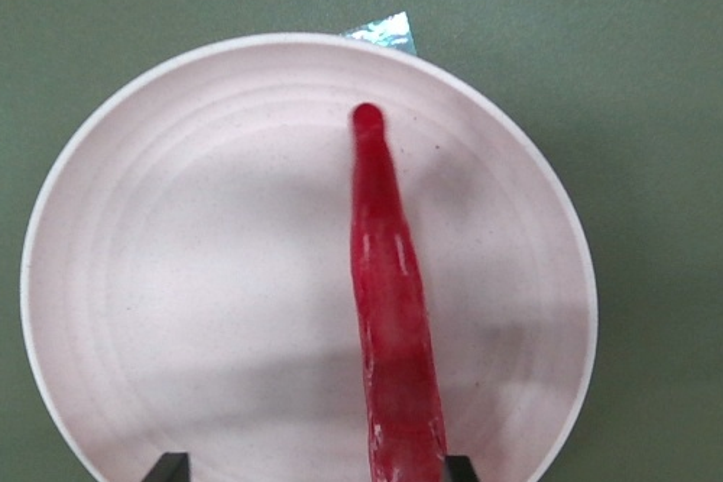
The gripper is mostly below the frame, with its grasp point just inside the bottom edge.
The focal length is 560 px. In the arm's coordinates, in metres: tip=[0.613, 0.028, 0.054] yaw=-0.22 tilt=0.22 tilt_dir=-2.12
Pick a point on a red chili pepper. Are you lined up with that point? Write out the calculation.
Red chili pepper: at (399, 378)
Spot straight below the gripper: (335, 382)
Offset right in the picture ≈ 0.024 m
Offset up in the picture ≈ 0.016 m
Picture right, in the arm's axes = (cos(yaw), sin(yaw)) = (cos(-0.22), sin(-0.22)) = (0.976, -0.218)
Picture up, in the arm's axes = (-sin(yaw), cos(yaw)) = (0.218, 0.976)
Move = offset right · picture right + offset up · picture up = 0.024 · (0.976, -0.218) + 0.016 · (0.218, 0.976) = (0.027, 0.010) m
New position = tip + move = (0.613, 0.028) + (0.027, 0.010) = (0.640, 0.038) m
Length of the move = √(0.027² + 0.010²) = 0.029 m
Lined up (within 0.02 m)? 0.029 ≥ 0.02, so no
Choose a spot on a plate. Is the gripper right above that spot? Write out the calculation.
Plate: at (191, 317)
Spot straight below the gripper: (335, 382)
Offset right in the picture ≈ -0.055 m
Offset up in the picture ≈ 0.027 m
Picture right, in the arm's axes = (cos(yaw), sin(yaw)) = (cos(-0.22), sin(-0.22)) = (0.976, -0.218)
Picture up, in the arm's axes = (-sin(yaw), cos(yaw)) = (0.218, 0.976)
Move = offset right · picture right + offset up · picture up = -0.055 · (0.976, -0.218) + 0.027 · (0.218, 0.976) = (-0.048, 0.038) m
New position = tip + move = (0.613, 0.028) + (-0.048, 0.038) = (0.565, 0.066) m
Length of the move = √((-0.048)² + 0.038²) = 0.061 m
Lined up (within 0.02 m)? 0.061 ≥ 0.02, so no
